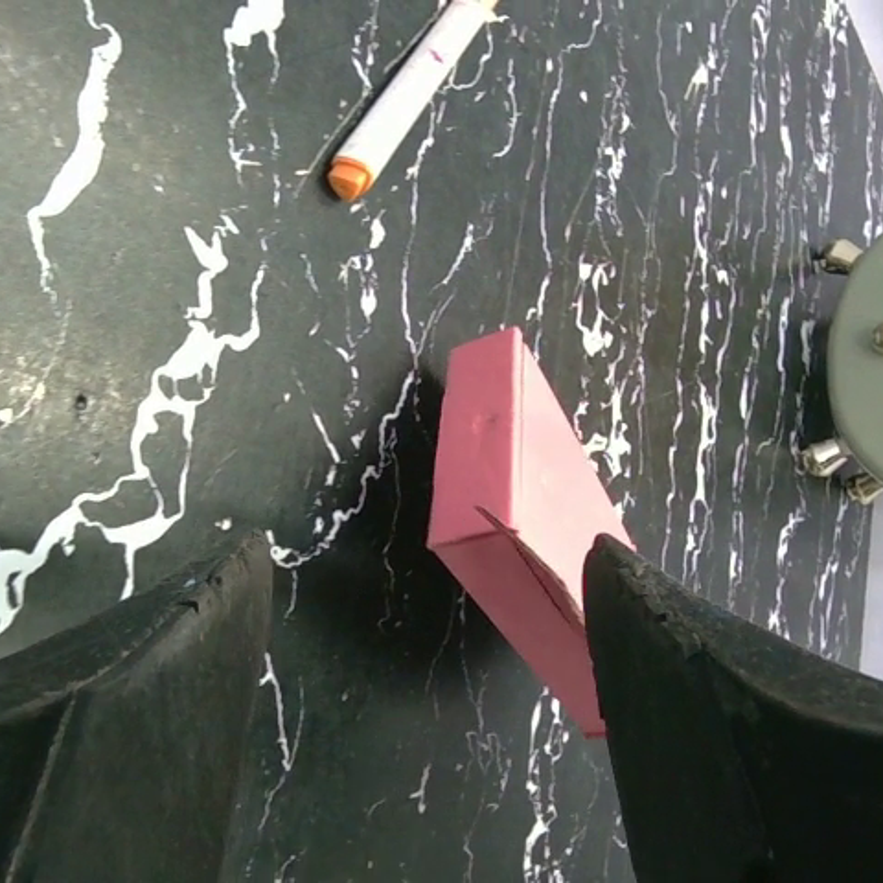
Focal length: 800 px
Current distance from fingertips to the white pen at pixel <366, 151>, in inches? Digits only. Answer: 5.2
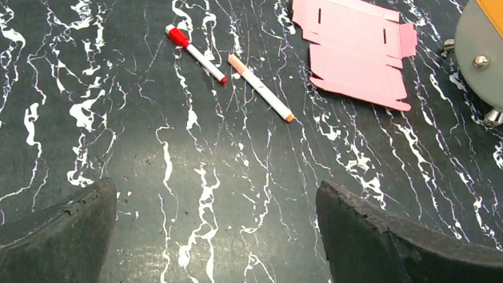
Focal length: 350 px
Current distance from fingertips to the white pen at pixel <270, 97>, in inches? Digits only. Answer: 12.9
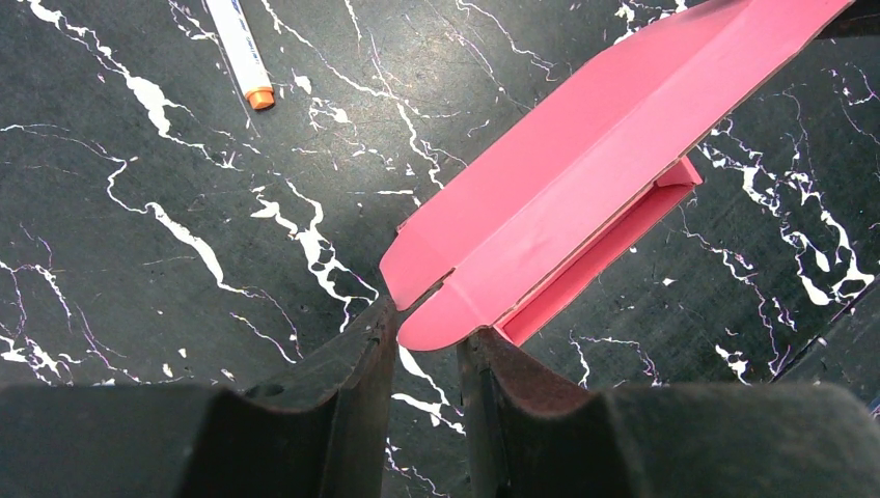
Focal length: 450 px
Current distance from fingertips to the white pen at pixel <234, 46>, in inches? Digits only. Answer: 5.7
